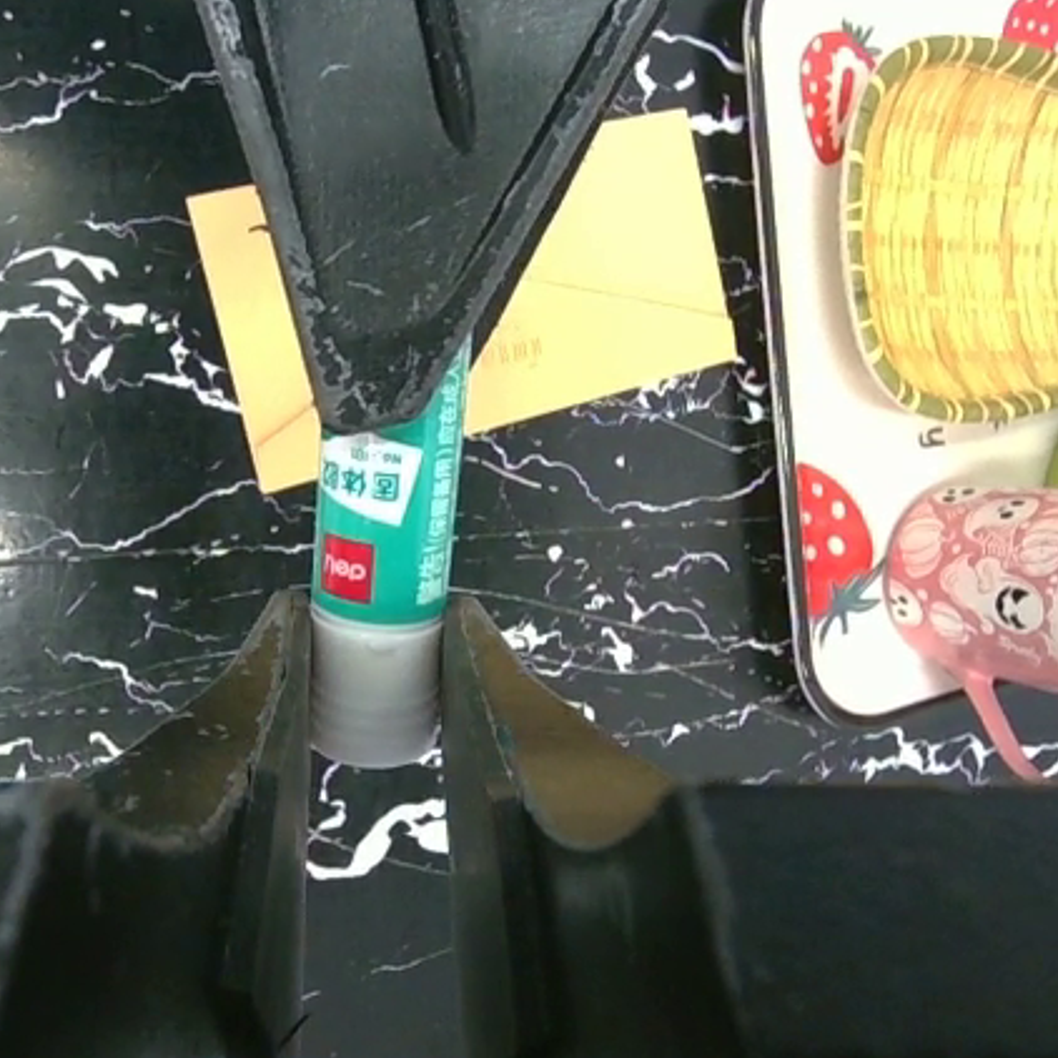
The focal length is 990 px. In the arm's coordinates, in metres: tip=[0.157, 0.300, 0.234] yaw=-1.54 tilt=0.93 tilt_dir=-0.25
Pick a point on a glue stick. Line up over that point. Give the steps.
Glue stick: at (389, 485)
Going straight down, the gripper lands at: (379, 612)
Offset right in the image ≈ -0.006 m
Offset up in the image ≈ 0.019 m
Image right, in the arm's axes = (cos(yaw), sin(yaw)) = (cos(-1.54), sin(-1.54)) = (0.031, -1.000)
Image up, in the arm's axes = (-sin(yaw), cos(yaw)) = (1.000, 0.031)
Move = offset right × image right + offset up × image up = -0.006 × (0.031, -1.000) + 0.019 × (1.000, 0.031) = (0.019, 0.007) m
Goal = tip + move = (0.157, 0.300) + (0.019, 0.007) = (0.176, 0.307) m
Length of the move = √(0.019² + 0.007²) = 0.02025 m
Lined up before moving (within 0.02 m)? 0.02025 ≥ 0.02, so no
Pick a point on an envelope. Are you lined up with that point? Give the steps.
Envelope: at (618, 304)
Going straight down, the gripper lands at: (379, 612)
Offset right in the image ≈ 0.180 m
Offset up in the image ≈ 0.095 m
Image right, in the arm's axes = (cos(yaw), sin(yaw)) = (cos(-1.54), sin(-1.54)) = (0.031, -1.000)
Image up, in the arm's axes = (-sin(yaw), cos(yaw)) = (1.000, 0.031)
Move = offset right × image right + offset up × image up = 0.180 × (0.031, -1.000) + 0.095 × (1.000, 0.031) = (0.101, -0.177) m
Goal = tip + move = (0.157, 0.300) + (0.101, -0.177) = (0.258, 0.123) m
Length of the move = √(0.101² + (-0.177)²) = 0.204 m
Lined up (within 0.02 m)? 0.204 ≥ 0.02, so no
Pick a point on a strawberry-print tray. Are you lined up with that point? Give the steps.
Strawberry-print tray: at (828, 8)
Going straight down, the gripper lands at: (379, 612)
Offset right in the image ≈ 0.284 m
Offset up in the image ≈ 0.231 m
Image right, in the arm's axes = (cos(yaw), sin(yaw)) = (cos(-1.54), sin(-1.54)) = (0.031, -1.000)
Image up, in the arm's axes = (-sin(yaw), cos(yaw)) = (1.000, 0.031)
Move = offset right × image right + offset up × image up = 0.284 × (0.031, -1.000) + 0.231 × (1.000, 0.031) = (0.240, -0.277) m
Goal = tip + move = (0.157, 0.300) + (0.240, -0.277) = (0.397, 0.023) m
Length of the move = √(0.240² + (-0.277)²) = 0.367 m
Lined up (within 0.02 m)? 0.367 ≥ 0.02, so no
